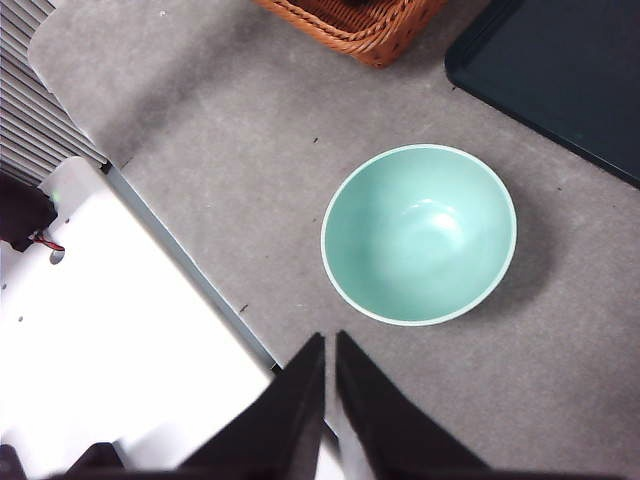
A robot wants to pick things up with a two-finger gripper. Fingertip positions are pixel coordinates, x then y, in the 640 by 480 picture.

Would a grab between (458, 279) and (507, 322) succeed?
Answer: Yes

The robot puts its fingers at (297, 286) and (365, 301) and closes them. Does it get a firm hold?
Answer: No

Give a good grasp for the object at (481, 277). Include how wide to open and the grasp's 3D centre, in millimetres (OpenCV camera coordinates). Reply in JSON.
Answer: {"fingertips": [[443, 286], [450, 344]], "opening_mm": 39, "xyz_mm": [77, 50, 294]}

